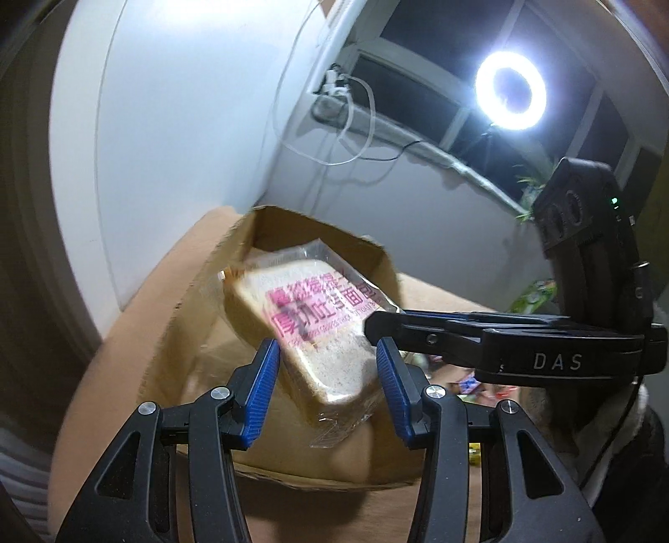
Question: What's the camera's distance to the surface at x=242, y=196?
(A) 50.3 centimetres (B) 32.1 centimetres
Answer: A

Question: Give the depth of the surface at x=164, y=363 relative to the camera.
(A) 26.6 centimetres (B) 18.2 centimetres (C) 12.4 centimetres
Answer: C

Question: the surface at x=530, y=290 or the surface at x=237, y=174 nearer to camera
(A) the surface at x=530, y=290 (B) the surface at x=237, y=174
Answer: B

Question: How far back from the lens is the surface at x=312, y=372?
(A) 22.2 centimetres (B) 11.0 centimetres
Answer: B

Question: what depth is the surface at x=526, y=244 at
(A) 75.7 centimetres (B) 30.6 centimetres (C) 19.5 centimetres (D) 48.2 centimetres
Answer: A

Question: Along the viewing direction, how far away is the surface at x=296, y=201?
(A) 76.0 centimetres (B) 151.6 centimetres
Answer: A

Question: The surface at x=312, y=372 and the surface at x=530, y=290: distance?
(A) 116.8 centimetres (B) 71.7 centimetres (C) 190.3 centimetres
Answer: A

